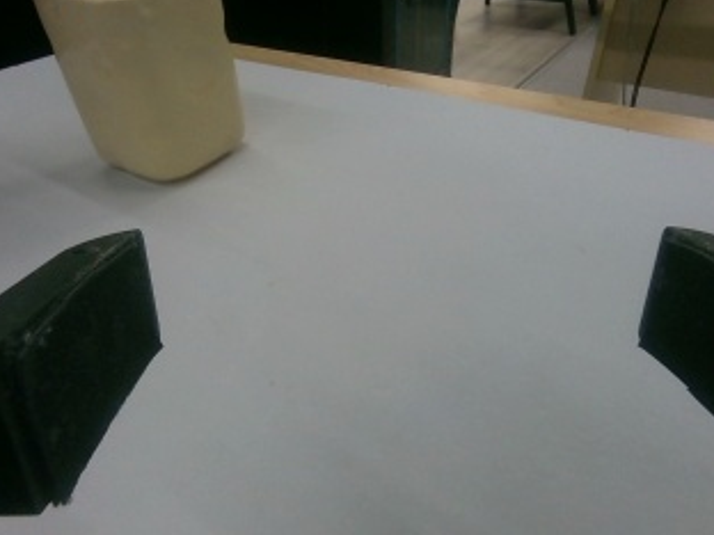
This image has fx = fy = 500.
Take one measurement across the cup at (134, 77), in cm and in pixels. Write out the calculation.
True span ≈ 10.0 cm
Edge pixels: (71, 92), (231, 55)
Span in pixels = √((231 − 71)² + (92 − 55)²) = 164 px
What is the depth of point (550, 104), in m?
0.455
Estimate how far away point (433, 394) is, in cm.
18.8
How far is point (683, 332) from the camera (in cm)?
8.0
